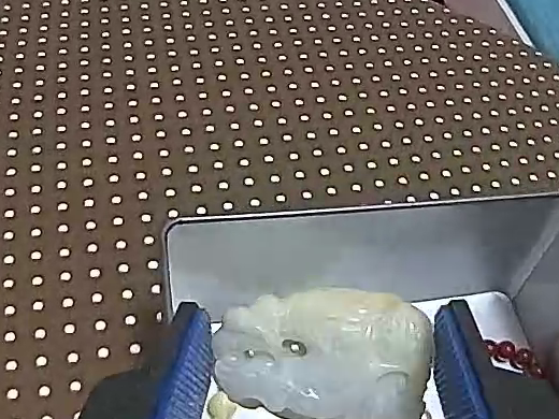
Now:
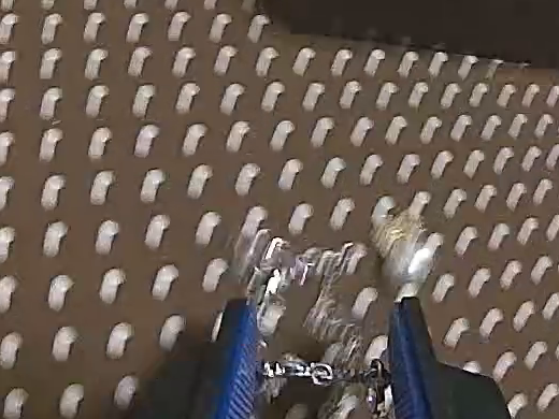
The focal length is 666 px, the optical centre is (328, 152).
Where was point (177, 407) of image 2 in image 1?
on the gripper
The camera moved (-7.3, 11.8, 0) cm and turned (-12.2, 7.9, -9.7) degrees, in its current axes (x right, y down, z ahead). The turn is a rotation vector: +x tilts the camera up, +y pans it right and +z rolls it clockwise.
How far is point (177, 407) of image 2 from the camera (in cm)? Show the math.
Same point in image 1: it moves with the camera, so can't triangulate
Depth by eye ≈ 8.7 cm
